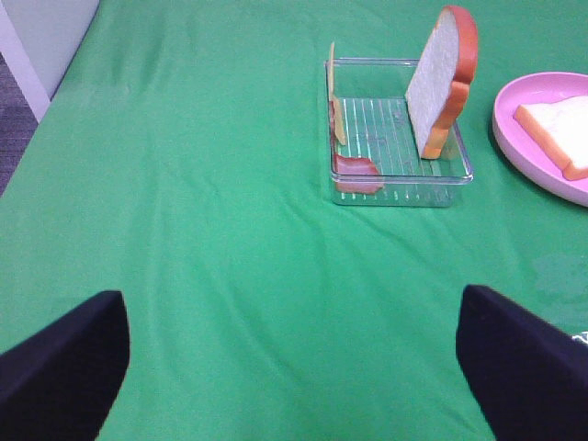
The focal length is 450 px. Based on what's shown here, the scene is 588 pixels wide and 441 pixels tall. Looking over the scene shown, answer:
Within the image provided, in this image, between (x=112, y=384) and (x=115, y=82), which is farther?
(x=115, y=82)

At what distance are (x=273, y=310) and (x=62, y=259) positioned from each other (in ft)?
0.647

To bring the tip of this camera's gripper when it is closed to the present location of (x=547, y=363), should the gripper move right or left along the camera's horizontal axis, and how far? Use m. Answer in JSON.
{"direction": "right", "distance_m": 0.047}

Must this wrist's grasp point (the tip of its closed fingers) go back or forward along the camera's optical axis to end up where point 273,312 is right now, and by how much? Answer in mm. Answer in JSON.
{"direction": "forward", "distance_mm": 265}

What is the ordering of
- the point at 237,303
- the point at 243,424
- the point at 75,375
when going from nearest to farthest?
the point at 75,375, the point at 243,424, the point at 237,303

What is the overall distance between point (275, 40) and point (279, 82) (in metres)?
0.096

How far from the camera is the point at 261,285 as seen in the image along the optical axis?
0.401 m

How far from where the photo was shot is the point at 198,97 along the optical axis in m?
0.564

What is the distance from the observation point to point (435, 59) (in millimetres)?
478

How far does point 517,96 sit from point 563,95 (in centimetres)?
6.3

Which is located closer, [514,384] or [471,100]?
[514,384]

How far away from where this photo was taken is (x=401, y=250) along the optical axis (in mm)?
429

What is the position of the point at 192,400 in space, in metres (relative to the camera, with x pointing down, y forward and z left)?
(0.149, 0.341, 0.074)

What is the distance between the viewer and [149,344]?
36.6cm

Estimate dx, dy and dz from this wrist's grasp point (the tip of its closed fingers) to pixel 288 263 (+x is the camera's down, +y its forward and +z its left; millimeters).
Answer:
(26, 296, 3)

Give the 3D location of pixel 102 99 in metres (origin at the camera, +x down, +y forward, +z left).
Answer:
(-0.123, 0.557, 0.231)

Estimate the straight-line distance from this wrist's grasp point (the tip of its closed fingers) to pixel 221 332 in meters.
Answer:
0.271

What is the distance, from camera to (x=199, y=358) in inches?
14.15

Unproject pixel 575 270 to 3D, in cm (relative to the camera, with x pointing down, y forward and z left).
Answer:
(6.4, 41.9, -25.9)

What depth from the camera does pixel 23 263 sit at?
1.346ft

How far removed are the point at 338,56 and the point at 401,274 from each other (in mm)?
345

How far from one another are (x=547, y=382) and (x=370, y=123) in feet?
1.559

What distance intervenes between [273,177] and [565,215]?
0.978ft

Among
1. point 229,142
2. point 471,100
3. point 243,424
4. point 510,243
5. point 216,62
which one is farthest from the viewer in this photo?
point 216,62

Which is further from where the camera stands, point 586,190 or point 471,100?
point 471,100

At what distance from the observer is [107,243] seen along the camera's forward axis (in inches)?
16.77

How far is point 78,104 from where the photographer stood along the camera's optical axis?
0.551m
